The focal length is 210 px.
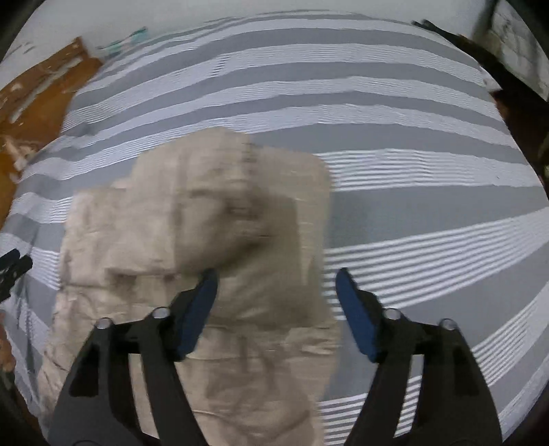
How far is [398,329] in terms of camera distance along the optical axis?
0.061 meters

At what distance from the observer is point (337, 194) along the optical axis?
164 millimetres

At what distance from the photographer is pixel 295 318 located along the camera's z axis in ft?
0.403

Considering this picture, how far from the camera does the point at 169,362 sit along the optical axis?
49mm

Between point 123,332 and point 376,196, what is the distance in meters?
0.185

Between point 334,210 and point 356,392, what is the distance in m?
0.142

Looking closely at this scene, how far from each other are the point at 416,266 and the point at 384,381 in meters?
0.117

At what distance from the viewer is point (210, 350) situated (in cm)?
11.0

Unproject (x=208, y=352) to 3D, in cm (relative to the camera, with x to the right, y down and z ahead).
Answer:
(-4.4, 8.3, 11.0)

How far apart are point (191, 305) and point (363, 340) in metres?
0.070

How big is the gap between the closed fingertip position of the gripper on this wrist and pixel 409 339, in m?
0.087

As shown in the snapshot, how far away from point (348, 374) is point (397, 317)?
8.7 centimetres

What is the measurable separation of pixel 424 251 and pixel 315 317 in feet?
0.317

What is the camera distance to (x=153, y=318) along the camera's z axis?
65 millimetres

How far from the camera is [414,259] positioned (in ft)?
0.435

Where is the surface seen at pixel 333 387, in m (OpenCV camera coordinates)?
(0.040, 0.118, 0.112)

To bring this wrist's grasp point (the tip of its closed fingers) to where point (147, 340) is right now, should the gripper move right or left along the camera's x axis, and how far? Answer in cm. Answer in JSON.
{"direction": "left", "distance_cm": 4.6}

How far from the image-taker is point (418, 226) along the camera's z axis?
142 millimetres

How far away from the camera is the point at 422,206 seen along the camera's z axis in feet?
0.492

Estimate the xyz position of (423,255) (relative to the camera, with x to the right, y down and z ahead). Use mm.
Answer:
(112, 26, 132)

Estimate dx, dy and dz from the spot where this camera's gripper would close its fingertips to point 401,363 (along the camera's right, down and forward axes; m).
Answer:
(0.037, 0.007, -0.084)
